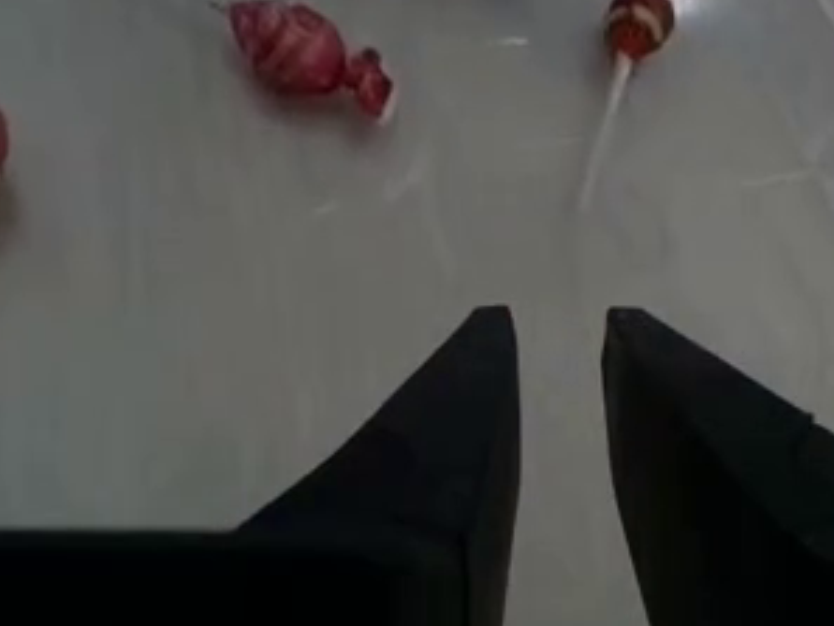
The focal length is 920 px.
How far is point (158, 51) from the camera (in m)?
0.21
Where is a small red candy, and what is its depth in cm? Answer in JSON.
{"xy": [287, 40], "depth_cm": 20.3}
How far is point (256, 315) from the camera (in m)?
0.18
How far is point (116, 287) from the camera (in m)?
0.17
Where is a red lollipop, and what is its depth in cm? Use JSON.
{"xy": [644, 12], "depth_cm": 25.1}
